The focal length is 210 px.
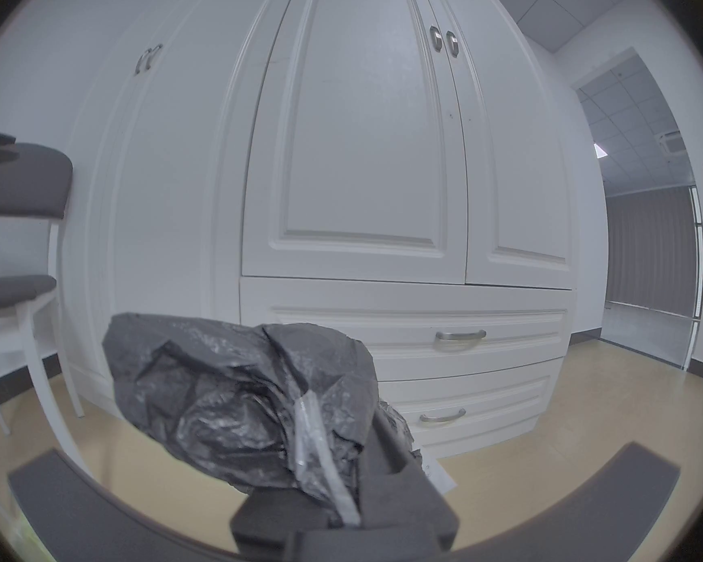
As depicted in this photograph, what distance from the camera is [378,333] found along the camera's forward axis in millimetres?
353

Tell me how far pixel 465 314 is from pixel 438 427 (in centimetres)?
26.0

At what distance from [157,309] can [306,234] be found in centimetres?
33.4

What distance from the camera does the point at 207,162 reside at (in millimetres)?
298

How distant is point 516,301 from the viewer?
0.378 m

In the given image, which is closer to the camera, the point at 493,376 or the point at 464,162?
the point at 464,162

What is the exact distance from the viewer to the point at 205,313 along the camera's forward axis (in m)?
0.322

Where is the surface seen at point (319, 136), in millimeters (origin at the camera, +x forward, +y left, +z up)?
(316, 52, 249)

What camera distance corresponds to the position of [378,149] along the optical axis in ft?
1.078

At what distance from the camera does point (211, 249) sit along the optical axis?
12.35 inches

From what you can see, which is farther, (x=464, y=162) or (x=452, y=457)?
(x=452, y=457)

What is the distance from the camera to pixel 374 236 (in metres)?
0.341

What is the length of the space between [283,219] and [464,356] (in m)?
0.418

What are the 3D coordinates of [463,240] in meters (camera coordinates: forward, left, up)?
(0.357, -0.205, 0.073)

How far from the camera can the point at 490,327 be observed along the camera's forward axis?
1.231 feet

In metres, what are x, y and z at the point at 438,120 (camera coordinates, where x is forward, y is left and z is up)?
(0.334, -0.172, 0.310)

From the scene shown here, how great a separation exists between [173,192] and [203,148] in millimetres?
99

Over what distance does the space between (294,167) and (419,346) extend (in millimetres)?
378

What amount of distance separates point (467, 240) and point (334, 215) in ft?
0.806

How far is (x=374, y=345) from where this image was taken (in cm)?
35.4

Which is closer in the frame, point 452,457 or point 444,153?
point 444,153
